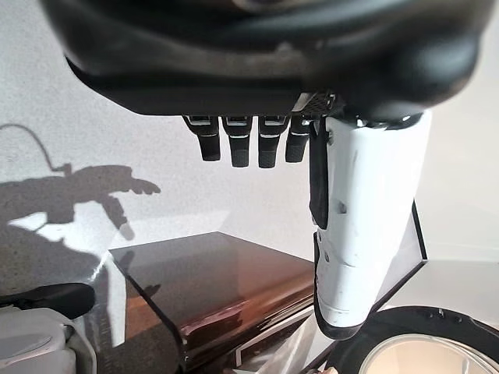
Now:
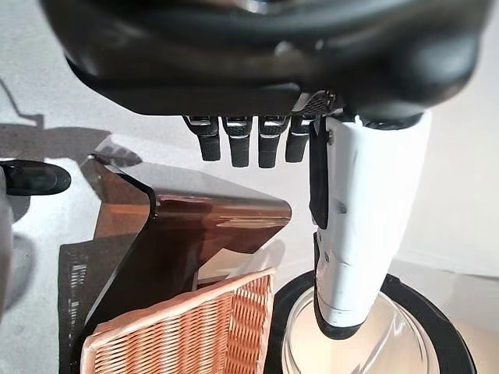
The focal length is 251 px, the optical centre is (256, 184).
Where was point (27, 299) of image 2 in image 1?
out of view
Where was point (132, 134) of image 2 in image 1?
[145, 218]
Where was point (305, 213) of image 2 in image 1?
hidden
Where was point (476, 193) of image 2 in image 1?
out of view
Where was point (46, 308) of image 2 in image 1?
out of view
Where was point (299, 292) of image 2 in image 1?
[355, 354]
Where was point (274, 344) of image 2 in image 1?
out of view
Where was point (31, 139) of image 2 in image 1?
[46, 256]
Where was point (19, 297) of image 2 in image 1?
out of view
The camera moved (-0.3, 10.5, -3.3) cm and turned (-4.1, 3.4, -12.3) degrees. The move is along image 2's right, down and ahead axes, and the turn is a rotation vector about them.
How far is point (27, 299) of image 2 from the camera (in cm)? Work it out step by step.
Match in image 1: out of view, so can't triangulate
Depth by eye: about 49.2 cm
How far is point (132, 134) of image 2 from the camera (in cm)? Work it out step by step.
Match in image 1: (145, 218)
Lens distortion: small
With the camera's turn undone = (145, 218) rotated by (4.1, -3.4, 12.3) degrees = (124, 174)
Shift in y = 174 - 134 = 40 px
Pixels from centre = 174 - 184 = -10 px
Depth = (focal length * move down - pixels from centre * move ahead) / shift = (251 * 10.5 - (-10) * (-3.3)) / 40 = (2635.5 - 33) / 40 = 2602.5 / 40 = 65.1 cm
